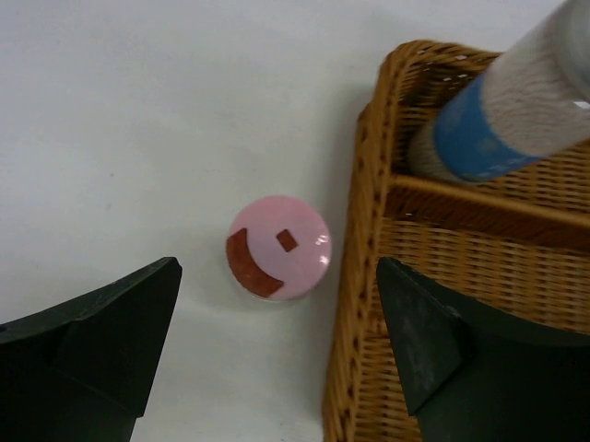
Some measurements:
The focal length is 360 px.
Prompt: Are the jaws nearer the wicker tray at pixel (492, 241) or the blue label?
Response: blue label

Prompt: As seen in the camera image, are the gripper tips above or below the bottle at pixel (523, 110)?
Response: below

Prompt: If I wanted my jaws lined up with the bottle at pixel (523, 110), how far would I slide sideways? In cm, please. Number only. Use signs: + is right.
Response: 11.5

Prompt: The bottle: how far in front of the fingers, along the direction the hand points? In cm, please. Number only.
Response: 6.6

